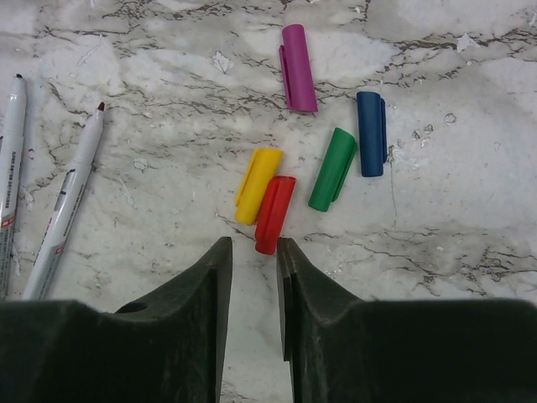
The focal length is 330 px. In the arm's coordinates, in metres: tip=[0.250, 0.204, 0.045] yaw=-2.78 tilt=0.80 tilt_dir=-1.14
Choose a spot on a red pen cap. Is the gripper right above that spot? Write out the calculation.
Red pen cap: pixel (278, 193)
Where the gripper would land: (259, 234)
Error right in the picture ≈ 0.010 m
Error up in the picture ≈ 0.022 m
Picture right, in the arm's axes = (cos(yaw), sin(yaw)) = (cos(-2.78), sin(-2.78)) = (-0.935, -0.354)
Picture up, in the arm's axes = (-sin(yaw), cos(yaw)) = (0.354, -0.935)
Move = error right × picture right + error up × picture up = 0.010 × (-0.935, -0.354) + 0.022 × (0.354, -0.935) = (-0.002, -0.024) m
New position = tip + move = (0.250, 0.204) + (-0.002, -0.024) = (0.248, 0.180) m
Length of the move = √((-0.002)² + (-0.024)²) = 0.024 m
Lined up (within 0.02 m)? 0.024 ≥ 0.02, so no
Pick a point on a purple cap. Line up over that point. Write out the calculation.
Purple cap: pixel (294, 56)
Where the gripper would land: (259, 234)
Error right in the picture ≈ 0.018 m
Error up in the picture ≈ 0.087 m
Picture right, in the arm's axes = (cos(yaw), sin(yaw)) = (cos(-2.78), sin(-2.78)) = (-0.935, -0.354)
Picture up, in the arm's axes = (-sin(yaw), cos(yaw)) = (0.354, -0.935)
Move = error right × picture right + error up × picture up = 0.018 × (-0.935, -0.354) + 0.087 × (0.354, -0.935) = (0.014, -0.088) m
New position = tip + move = (0.250, 0.204) + (0.014, -0.088) = (0.264, 0.116) m
Length of the move = √(0.014² + (-0.088)²) = 0.089 m
Lined up before moving (within 0.02 m)? 0.089 ≥ 0.02, so no
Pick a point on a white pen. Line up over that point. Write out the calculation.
White pen: pixel (68, 201)
Where the gripper would land: (259, 234)
Error right in the picture ≈ -0.100 m
Error up in the picture ≈ 0.016 m
Picture right, in the arm's axes = (cos(yaw), sin(yaw)) = (cos(-2.78), sin(-2.78)) = (-0.935, -0.354)
Picture up, in the arm's axes = (-sin(yaw), cos(yaw)) = (0.354, -0.935)
Move = error right × picture right + error up × picture up = -0.100 × (-0.935, -0.354) + 0.016 × (0.354, -0.935) = (0.099, 0.020) m
New position = tip + move = (0.250, 0.204) + (0.099, 0.020) = (0.349, 0.224) m
Length of the move = √(0.099² + 0.020²) = 0.101 m
Lined up before moving (within 0.02 m)? 0.101 ≥ 0.02, so no
